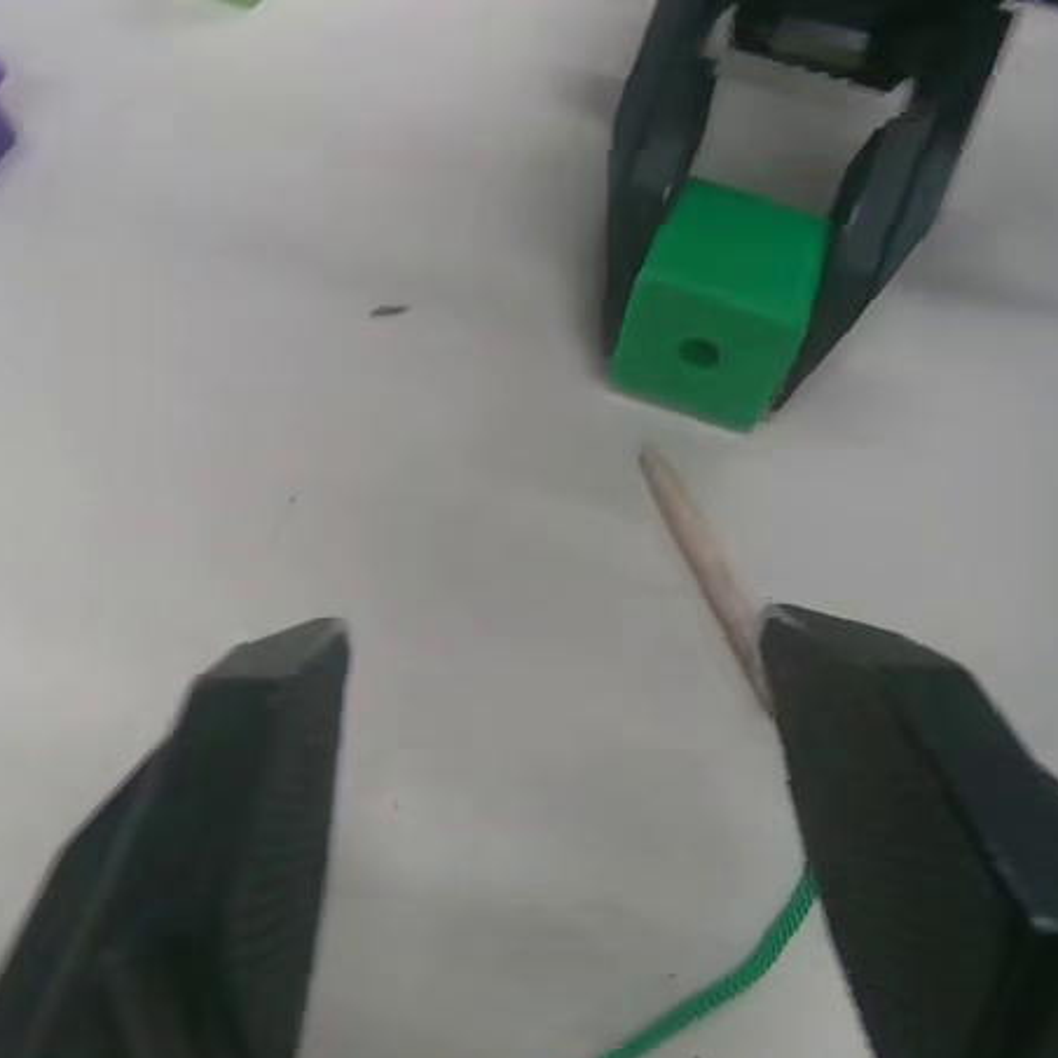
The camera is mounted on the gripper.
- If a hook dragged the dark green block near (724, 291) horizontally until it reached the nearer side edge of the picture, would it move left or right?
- right
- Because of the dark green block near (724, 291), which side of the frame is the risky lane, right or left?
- right
